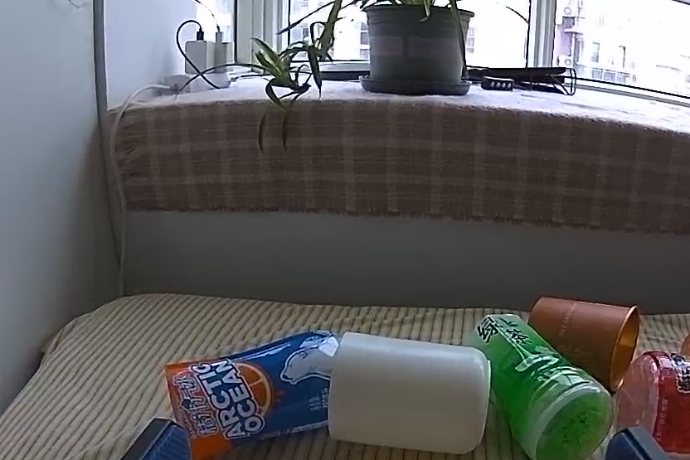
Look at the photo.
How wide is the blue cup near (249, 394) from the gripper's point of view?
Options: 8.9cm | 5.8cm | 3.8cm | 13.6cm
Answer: 5.8cm
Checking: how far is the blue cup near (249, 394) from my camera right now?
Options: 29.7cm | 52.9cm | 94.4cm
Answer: 29.7cm
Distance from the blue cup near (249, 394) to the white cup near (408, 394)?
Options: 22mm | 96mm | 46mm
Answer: 96mm
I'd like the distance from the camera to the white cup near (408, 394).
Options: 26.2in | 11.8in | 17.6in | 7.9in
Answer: 11.8in
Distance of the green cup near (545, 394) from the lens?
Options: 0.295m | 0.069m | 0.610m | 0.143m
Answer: 0.295m
